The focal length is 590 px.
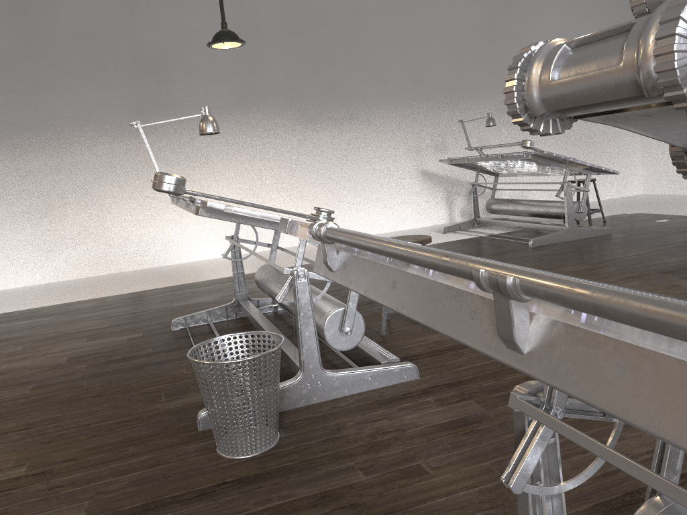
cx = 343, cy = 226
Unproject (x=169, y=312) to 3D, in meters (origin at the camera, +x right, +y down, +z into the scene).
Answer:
(-1.34, 0.66, 4.56)

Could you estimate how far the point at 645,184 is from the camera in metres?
9.46

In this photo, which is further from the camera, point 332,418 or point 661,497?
point 332,418

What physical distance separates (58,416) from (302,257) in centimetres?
133

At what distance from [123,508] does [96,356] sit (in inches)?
74.1

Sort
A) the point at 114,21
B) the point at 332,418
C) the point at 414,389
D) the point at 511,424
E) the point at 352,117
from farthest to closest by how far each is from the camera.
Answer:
1. the point at 352,117
2. the point at 114,21
3. the point at 414,389
4. the point at 332,418
5. the point at 511,424

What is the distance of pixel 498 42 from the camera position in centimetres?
847

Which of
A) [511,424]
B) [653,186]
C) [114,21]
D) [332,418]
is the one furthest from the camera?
[653,186]

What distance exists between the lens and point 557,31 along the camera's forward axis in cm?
879

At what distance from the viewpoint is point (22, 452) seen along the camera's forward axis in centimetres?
233

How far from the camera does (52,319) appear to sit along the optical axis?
15.5ft

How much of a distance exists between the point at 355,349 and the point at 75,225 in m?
4.81

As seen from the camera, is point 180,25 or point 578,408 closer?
point 578,408

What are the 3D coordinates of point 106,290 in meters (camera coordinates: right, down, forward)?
(-2.34, 0.63, 5.87)

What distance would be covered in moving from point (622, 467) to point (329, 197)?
279 inches

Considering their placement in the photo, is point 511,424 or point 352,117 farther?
point 352,117

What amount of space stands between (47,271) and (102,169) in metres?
1.30

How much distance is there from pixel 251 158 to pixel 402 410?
5473mm

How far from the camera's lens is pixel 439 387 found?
2540 mm

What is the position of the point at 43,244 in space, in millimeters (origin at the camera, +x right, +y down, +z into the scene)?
(-3373, 202, 6691)

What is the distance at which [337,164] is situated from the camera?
779 centimetres

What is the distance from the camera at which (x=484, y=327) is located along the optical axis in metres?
0.43

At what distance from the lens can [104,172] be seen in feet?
22.5
